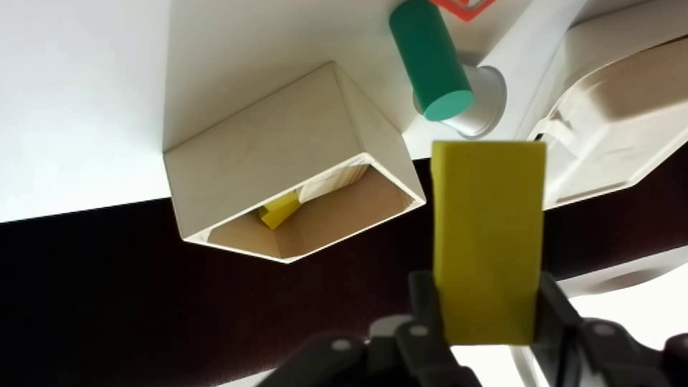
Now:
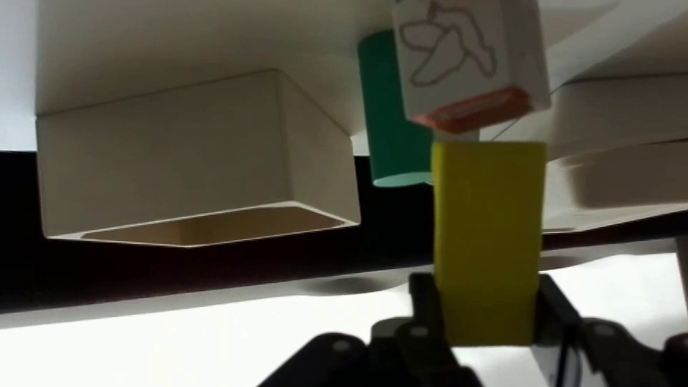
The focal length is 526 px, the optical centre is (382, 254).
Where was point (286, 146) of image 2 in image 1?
[351, 113]
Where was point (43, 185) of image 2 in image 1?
[176, 207]
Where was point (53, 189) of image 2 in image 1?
[182, 201]
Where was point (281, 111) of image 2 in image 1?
[342, 90]
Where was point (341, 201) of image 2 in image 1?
[405, 174]
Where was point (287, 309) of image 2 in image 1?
hidden
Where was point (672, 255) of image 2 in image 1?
out of view
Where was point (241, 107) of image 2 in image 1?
[311, 97]
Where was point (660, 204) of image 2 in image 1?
[687, 101]
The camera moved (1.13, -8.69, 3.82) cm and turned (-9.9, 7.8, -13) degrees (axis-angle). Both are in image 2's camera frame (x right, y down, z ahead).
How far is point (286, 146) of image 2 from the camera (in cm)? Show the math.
In image 1: (351, 113)
Lens distortion: small
With the camera's turn undone = (351, 113) rotated by (9.9, -7.8, 13) degrees = (320, -5)
Shift in y = -5 − 146 = -151 px
Pixels from centre = -5 − 254 = -259 px
Depth = (focal length × move down − pixels from centre × move ahead) ÷ shift = (526 × (-8.69) − (-259) × 3.82) ÷ (-151) = (-4570.94 − (-989.38)) ÷ (-151) = -3581.56 ÷ (-151) = 23.7 cm
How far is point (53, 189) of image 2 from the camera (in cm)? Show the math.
In image 1: (182, 201)
Lens distortion: small
With the camera's turn undone = (182, 201) rotated by (9.9, -7.8, 13) degrees = (115, 43)
Shift in y = 43 − 189 = -146 px
Pixels from centre = 43 − 254 = -211 px
Depth = (focal length × move down − pixels from centre × move ahead) ÷ shift = (526 × (-8.69) − (-211) × 3.82) ÷ (-146) = (-4570.94 − (-806.02)) ÷ (-146) = -3764.92 ÷ (-146) = 25.8 cm
